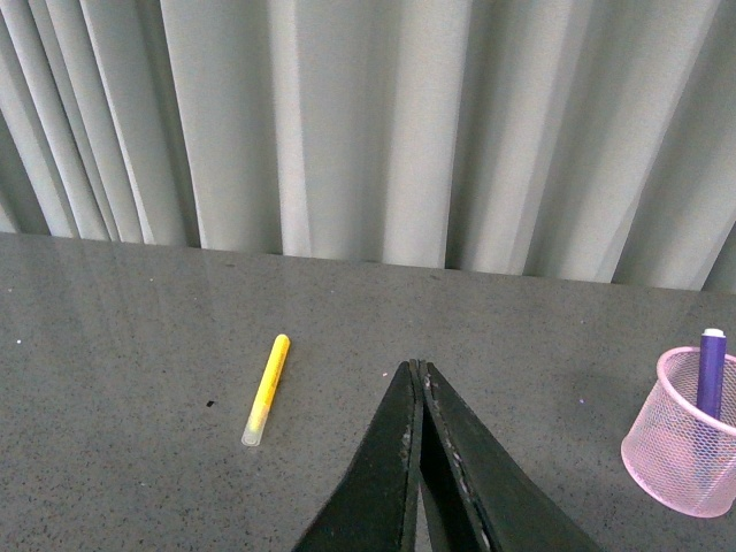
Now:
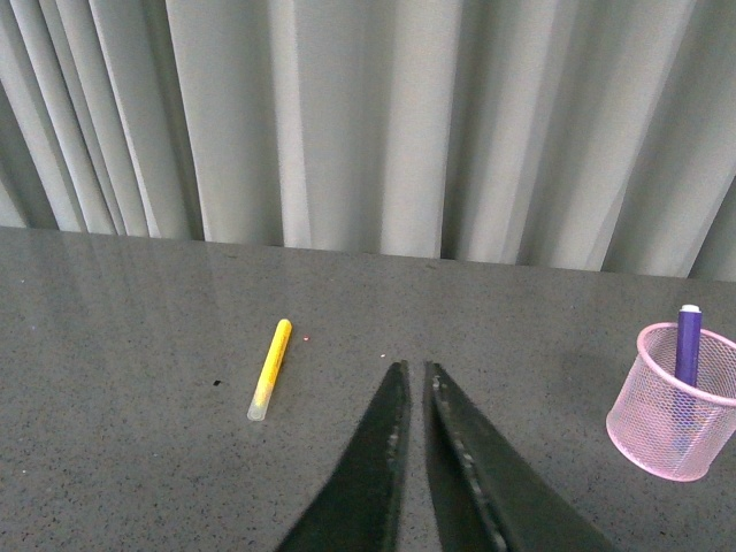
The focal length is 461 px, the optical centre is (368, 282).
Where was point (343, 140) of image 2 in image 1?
[345, 146]
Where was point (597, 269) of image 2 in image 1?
[607, 281]
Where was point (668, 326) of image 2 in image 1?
[690, 350]
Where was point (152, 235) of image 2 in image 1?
[146, 241]
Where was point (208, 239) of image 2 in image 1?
[205, 247]
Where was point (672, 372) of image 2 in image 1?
[693, 401]
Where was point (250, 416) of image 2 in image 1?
[244, 441]
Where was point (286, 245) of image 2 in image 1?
[285, 253]
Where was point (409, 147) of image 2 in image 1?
[414, 154]
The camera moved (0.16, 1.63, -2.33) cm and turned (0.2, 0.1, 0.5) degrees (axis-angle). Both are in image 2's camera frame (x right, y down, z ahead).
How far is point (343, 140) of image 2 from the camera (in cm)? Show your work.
In image 1: (345, 146)
Lens distortion: small
Without the rotation = (345, 146) rotated by (-0.2, -0.1, -0.5) degrees = (343, 148)
Disparity in y = 148 − 140 = 8 px, too small to triangulate
Estimated depth ≈ 60.4 cm
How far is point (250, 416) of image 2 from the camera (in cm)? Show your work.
In image 1: (244, 441)
Lens distortion: small
Without the rotation = (244, 441) rotated by (-0.2, -0.1, -0.5) degrees = (244, 444)
Disparity in y = 444 − 416 = 28 px
Pixels from centre = 444 − 282 = 162 px
Depth = (focal length × move down − pixels from centre × move ahead) / disparity = (461 × 1.63 − 162 × (-2.33)) / 28 = (751.43 − (-377.46)) / 28 = 1128.89 / 28 = 40.3 cm
